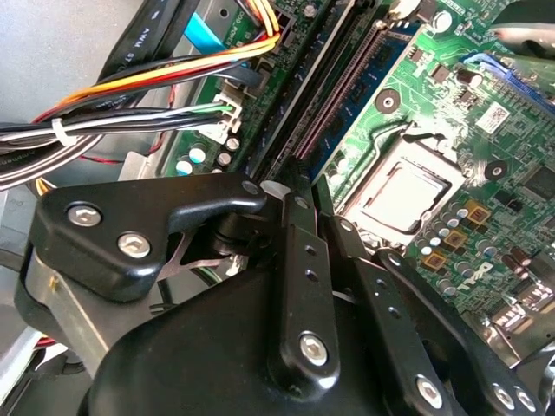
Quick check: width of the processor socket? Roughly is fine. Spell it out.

Fifty-five millimetres

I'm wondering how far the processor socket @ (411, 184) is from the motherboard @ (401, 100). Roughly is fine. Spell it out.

Forty-four millimetres

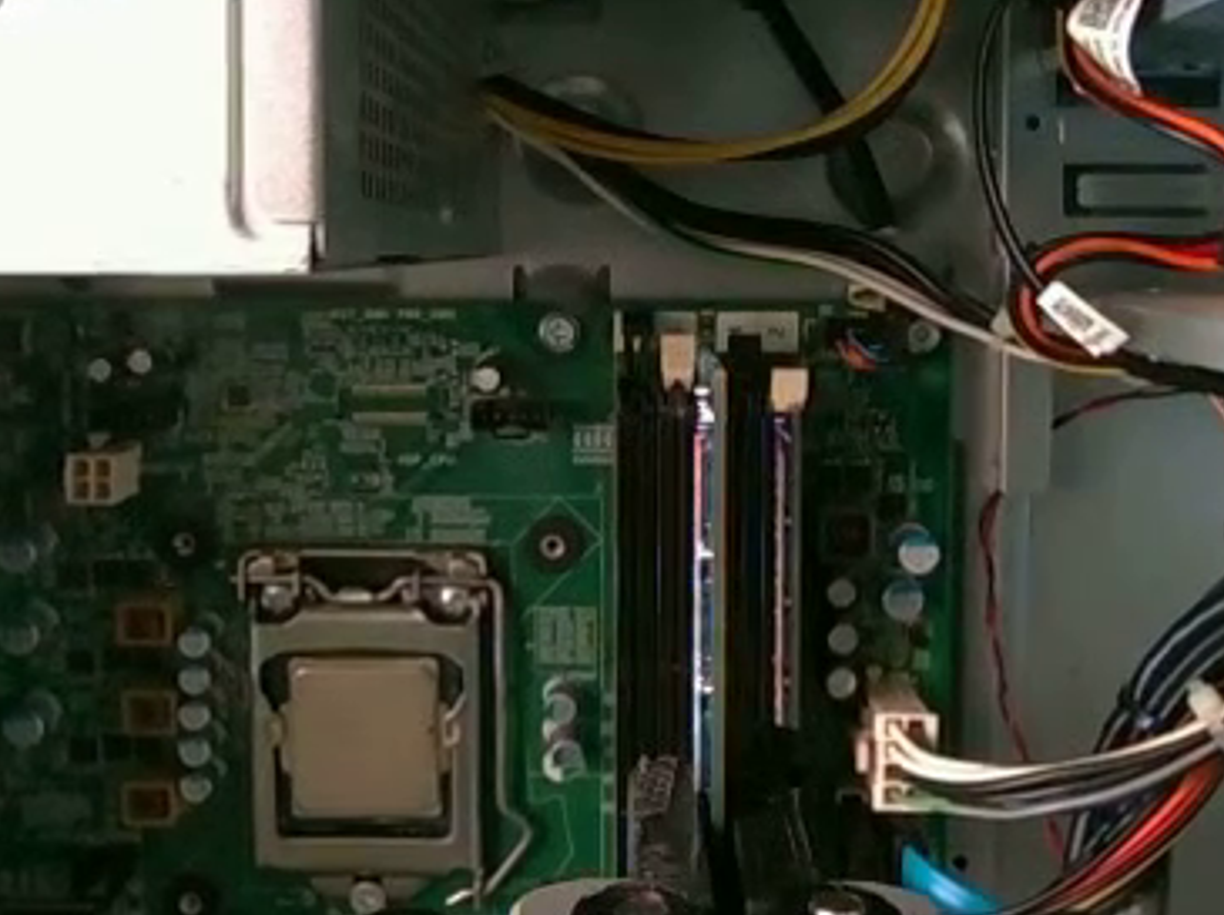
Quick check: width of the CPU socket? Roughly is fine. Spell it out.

Forty-six millimetres

